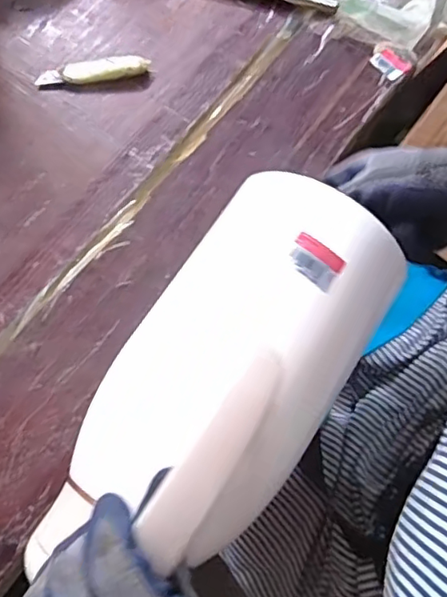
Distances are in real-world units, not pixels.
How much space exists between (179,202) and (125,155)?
72 millimetres

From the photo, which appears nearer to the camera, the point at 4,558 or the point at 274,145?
the point at 4,558

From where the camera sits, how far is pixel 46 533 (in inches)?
12.70

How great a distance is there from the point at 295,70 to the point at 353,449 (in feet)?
1.241

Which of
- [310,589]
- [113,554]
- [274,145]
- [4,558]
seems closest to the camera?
[113,554]

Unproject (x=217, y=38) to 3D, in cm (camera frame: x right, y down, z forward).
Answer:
(-0.6, -27.2, 58.4)

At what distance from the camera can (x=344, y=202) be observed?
36.0 centimetres

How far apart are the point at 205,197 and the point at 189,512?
32.0 cm

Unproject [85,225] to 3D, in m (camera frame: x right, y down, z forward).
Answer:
(-0.127, -0.067, 0.514)

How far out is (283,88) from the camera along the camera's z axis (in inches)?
22.70

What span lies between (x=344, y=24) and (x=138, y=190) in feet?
0.968

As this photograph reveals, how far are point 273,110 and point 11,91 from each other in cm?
26.4

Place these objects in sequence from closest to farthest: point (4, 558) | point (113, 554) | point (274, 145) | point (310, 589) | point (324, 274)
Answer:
point (113, 554) < point (324, 274) < point (4, 558) < point (310, 589) < point (274, 145)

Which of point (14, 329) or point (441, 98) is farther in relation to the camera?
point (441, 98)

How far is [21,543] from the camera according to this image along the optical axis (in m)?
0.432

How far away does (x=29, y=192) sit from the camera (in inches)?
20.42

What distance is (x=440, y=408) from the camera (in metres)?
0.476

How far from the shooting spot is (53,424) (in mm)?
460

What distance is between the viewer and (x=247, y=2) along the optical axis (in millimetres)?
600

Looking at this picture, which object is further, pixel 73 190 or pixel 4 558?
pixel 73 190

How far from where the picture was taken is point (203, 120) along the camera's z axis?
21.86 inches

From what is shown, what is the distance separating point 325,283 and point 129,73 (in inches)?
13.44

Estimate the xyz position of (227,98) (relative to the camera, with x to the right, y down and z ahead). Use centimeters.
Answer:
(0.4, -20.2, 56.6)
